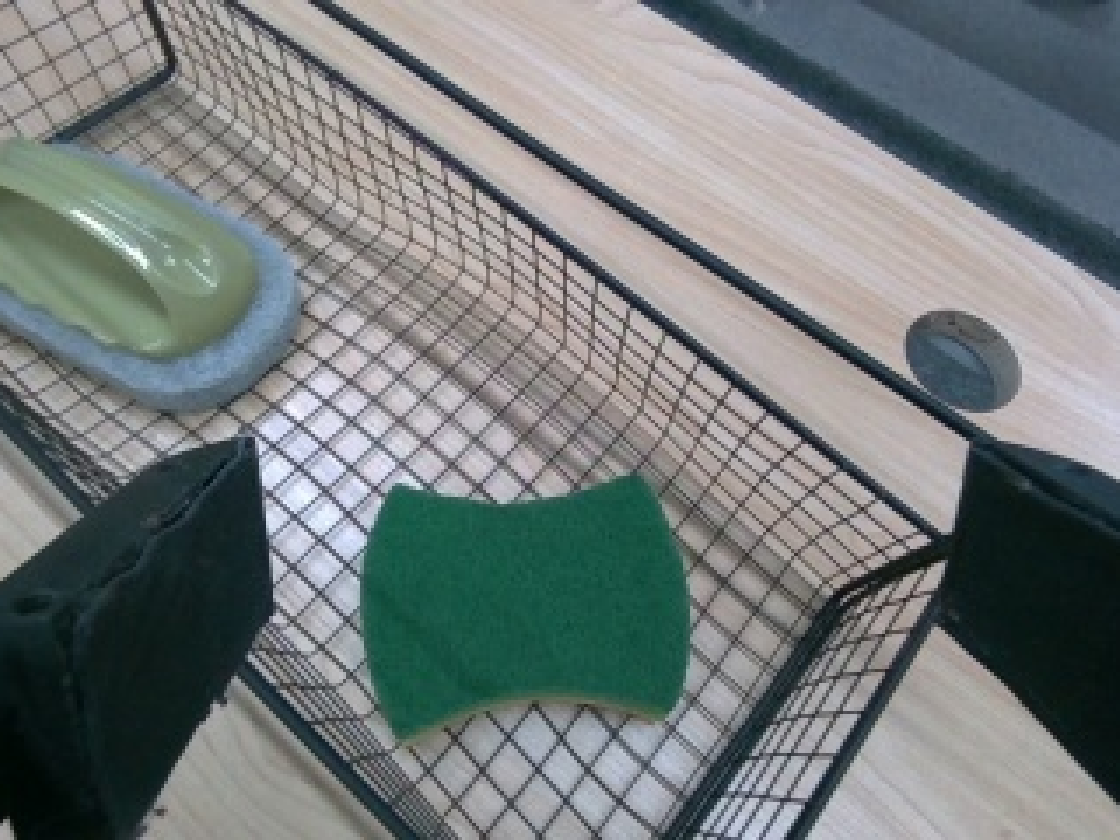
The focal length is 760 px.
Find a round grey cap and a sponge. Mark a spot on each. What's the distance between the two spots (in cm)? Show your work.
Round grey cap: pixel (964, 358), depth ≈ 32.6 cm
Sponge: pixel (530, 607), depth ≈ 23.1 cm
Difference across the image ≈ 20.3 cm
Depth difference = 32.6 - 23.1 = 9.5 cm
Straight-line distance = sqrt(difference across the image^2 + depth difference^2) = sqrt(20.3^2 + 9.5^2) = 22.4 cm
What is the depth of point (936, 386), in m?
0.312
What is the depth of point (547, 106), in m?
0.361
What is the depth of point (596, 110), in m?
0.362
